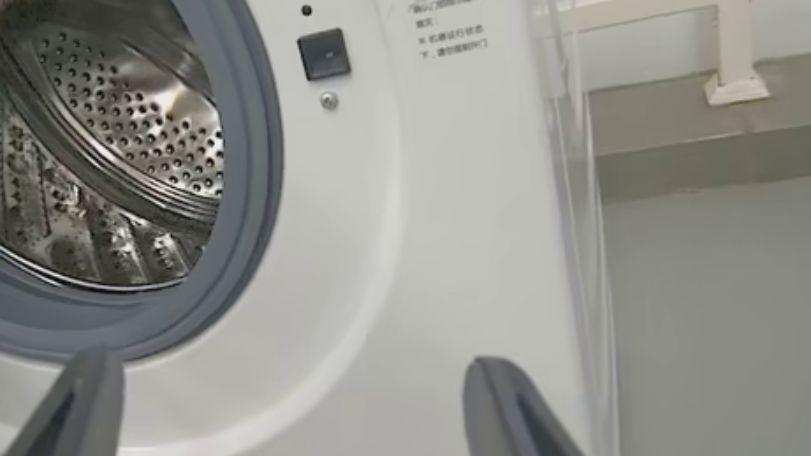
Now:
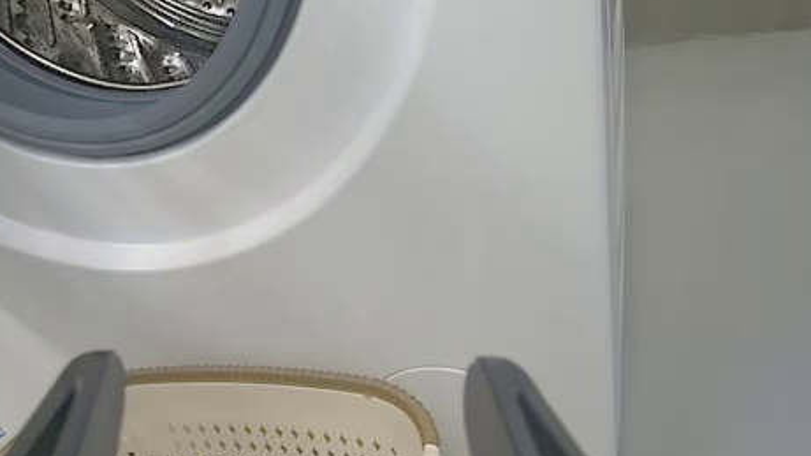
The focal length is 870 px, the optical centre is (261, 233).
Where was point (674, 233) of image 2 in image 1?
[669, 397]
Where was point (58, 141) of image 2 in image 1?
[46, 347]
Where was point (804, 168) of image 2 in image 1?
[794, 324]
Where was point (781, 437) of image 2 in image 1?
out of view
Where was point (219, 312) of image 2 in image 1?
out of view
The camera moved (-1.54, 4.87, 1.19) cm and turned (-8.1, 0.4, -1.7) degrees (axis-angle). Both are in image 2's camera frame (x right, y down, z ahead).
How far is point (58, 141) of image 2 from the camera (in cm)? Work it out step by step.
In image 1: (46, 347)
Lens distortion: small
Corrected for the turn = (46, 347) rotated by (8.1, -0.4, 1.7) degrees = (40, 217)
Parallax in y = 217 - 141 = 76 px
Pixels from centre = 217 - 233 = -16 px
Depth = (focal length * move down - pixels from centre * move ahead) / parallax = (870 * 4.87 - (-16) * 1.19) / 76 = (4236.9 - (-19.04)) / 76 = 4255.94 / 76 = 56.0 cm
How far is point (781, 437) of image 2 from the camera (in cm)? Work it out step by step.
In image 1: out of view, so can't triangulate
Estimated depth: about 59.3 cm
